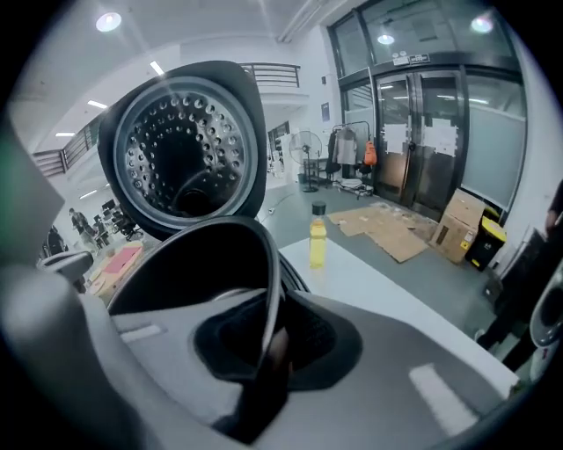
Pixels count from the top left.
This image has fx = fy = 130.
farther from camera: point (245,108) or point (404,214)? point (404,214)
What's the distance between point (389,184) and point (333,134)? 159 centimetres
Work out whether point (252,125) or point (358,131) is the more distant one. point (358,131)
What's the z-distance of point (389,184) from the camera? 223 centimetres
